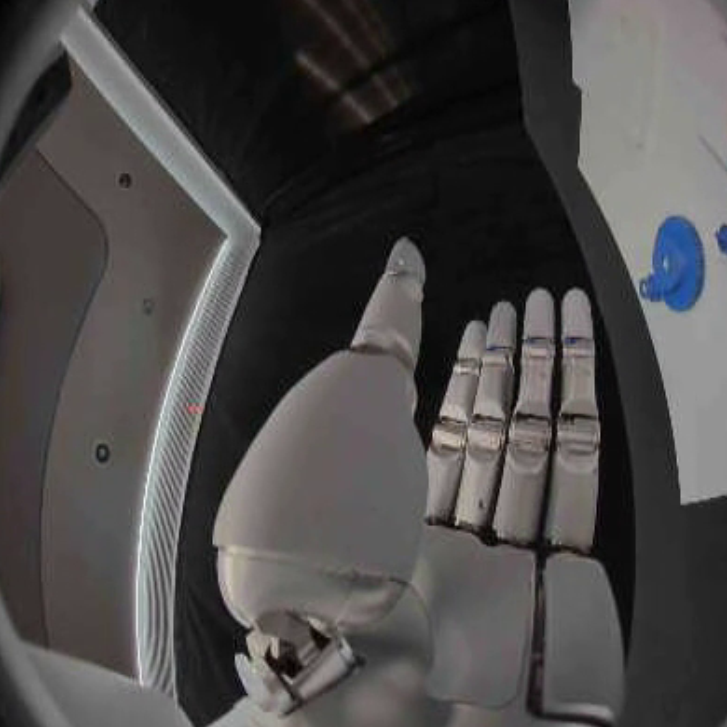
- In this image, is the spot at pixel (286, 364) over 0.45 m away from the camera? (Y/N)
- Y.
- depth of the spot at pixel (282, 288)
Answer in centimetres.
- About 133.2 cm from the camera.
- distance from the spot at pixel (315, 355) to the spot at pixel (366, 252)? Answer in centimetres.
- 40.7 cm
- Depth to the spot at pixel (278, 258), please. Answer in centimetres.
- Approximately 146.5 cm.
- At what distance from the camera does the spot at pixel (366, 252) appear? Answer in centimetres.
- I'd say 104.9 cm.
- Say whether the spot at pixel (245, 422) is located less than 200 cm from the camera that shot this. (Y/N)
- Y.
